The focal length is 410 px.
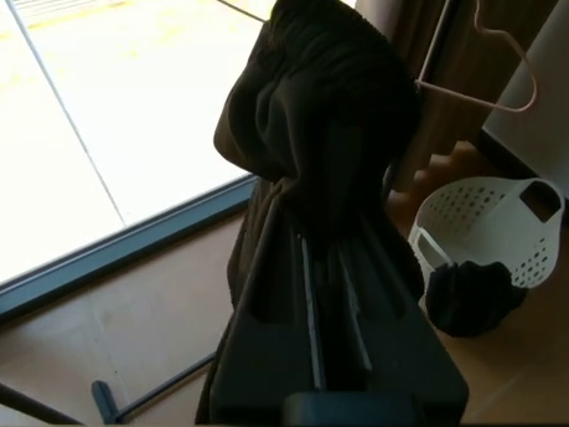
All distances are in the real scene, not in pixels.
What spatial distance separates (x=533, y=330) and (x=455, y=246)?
34.8 centimetres

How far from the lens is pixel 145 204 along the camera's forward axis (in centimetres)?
134.6

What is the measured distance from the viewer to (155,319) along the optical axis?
123.1cm

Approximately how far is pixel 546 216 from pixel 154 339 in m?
1.249

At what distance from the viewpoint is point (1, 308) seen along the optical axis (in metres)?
1.165

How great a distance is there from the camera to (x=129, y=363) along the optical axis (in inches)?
45.33

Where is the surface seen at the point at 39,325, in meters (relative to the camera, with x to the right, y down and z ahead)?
(-0.738, 0.338, 1.199)

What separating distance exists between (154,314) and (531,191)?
122.9cm

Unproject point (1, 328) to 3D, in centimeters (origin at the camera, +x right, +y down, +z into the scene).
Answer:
(-84.4, 34.3, 118.8)

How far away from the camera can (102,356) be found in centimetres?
115.9

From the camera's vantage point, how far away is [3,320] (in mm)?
1183

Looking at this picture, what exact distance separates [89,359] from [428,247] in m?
1.005

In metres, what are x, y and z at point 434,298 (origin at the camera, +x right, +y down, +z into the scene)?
(0.406, 0.230, 1.084)

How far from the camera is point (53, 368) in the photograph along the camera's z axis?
44.58 inches

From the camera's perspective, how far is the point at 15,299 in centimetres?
118.3

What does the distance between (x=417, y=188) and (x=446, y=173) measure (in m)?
0.167

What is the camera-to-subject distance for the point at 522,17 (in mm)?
1156

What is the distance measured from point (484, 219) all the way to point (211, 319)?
930 mm
